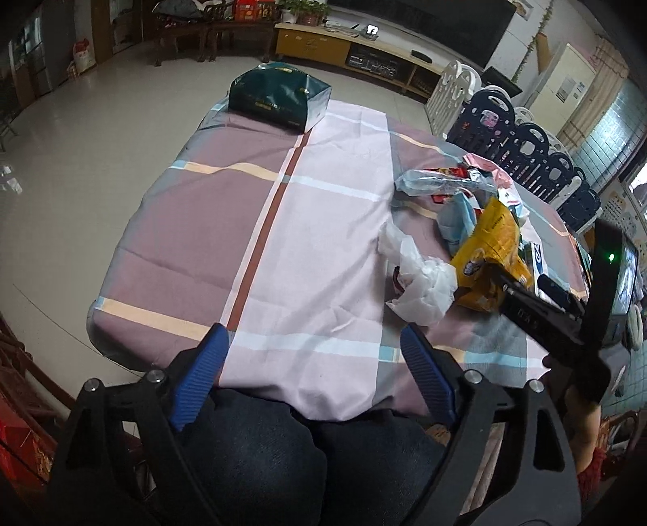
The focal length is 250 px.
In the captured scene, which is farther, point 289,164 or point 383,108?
point 383,108

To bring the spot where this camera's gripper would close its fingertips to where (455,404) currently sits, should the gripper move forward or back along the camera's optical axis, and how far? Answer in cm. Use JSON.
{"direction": "back", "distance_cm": 6.9}

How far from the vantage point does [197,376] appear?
0.265 feet

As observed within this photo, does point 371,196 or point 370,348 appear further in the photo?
point 371,196

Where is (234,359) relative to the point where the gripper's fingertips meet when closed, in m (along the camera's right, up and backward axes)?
(-0.067, -0.051, -0.063)

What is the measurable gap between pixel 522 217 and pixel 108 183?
1.495 meters

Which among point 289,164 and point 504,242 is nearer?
point 504,242

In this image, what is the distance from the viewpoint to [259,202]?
28.1 cm

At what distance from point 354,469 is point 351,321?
0.453 feet

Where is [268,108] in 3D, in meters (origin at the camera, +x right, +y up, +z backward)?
(-0.072, 0.246, -0.344)

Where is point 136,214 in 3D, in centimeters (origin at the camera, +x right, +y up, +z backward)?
(-21.0, 5.4, -23.8)

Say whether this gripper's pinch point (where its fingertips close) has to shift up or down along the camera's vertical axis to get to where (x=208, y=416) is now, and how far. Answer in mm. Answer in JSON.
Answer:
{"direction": "down", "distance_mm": 73}

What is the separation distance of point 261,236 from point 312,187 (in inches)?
3.88

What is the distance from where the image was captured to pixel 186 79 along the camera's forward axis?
4.536 ft

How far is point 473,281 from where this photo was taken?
24.3cm

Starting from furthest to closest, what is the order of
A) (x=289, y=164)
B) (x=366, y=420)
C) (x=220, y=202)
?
(x=289, y=164) > (x=220, y=202) > (x=366, y=420)

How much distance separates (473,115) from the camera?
1.082 metres

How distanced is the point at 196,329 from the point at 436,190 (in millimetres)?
328

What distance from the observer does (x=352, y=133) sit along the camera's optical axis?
39.2 cm

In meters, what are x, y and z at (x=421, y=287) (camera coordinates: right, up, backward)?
(0.098, -0.025, -0.208)

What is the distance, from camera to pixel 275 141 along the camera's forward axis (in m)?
0.343

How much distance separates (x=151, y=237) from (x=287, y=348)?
0.187m

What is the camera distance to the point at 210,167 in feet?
0.962

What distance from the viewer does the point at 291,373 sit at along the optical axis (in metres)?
0.192

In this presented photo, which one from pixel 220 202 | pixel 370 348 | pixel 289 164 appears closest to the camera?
pixel 370 348

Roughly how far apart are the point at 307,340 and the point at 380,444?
0.352 feet

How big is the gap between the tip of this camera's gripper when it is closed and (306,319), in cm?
9.0
